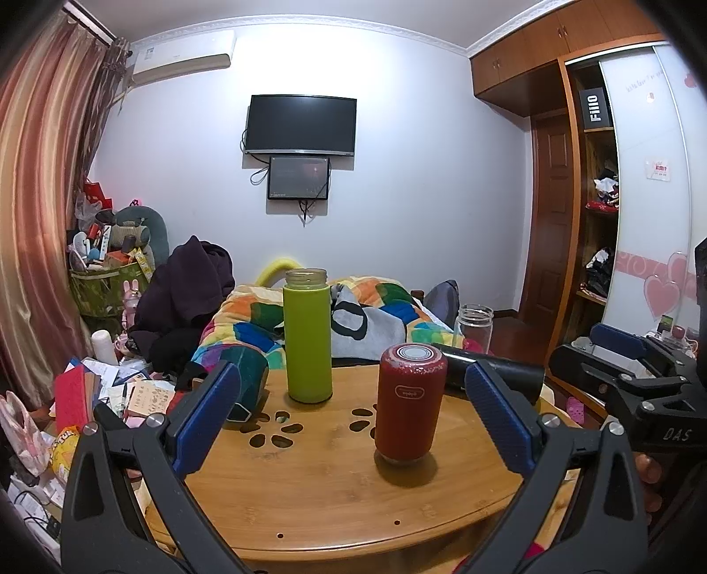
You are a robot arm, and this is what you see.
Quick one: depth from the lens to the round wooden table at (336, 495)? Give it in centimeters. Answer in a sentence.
Looking through the camera, the round wooden table at (336, 495) is about 19.9 cm away.
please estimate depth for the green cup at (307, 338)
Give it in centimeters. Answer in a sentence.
The range from the camera to the green cup at (307, 338) is 33.6 cm.
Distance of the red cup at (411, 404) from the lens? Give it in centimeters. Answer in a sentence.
The red cup at (411, 404) is at a depth of 20.8 cm.
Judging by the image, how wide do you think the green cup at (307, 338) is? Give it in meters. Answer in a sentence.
The green cup at (307, 338) is approximately 0.061 m in width.
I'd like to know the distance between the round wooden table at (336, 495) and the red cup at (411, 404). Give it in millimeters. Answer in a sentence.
Measured point to point, the round wooden table at (336, 495) and the red cup at (411, 404) are 117 mm apart.
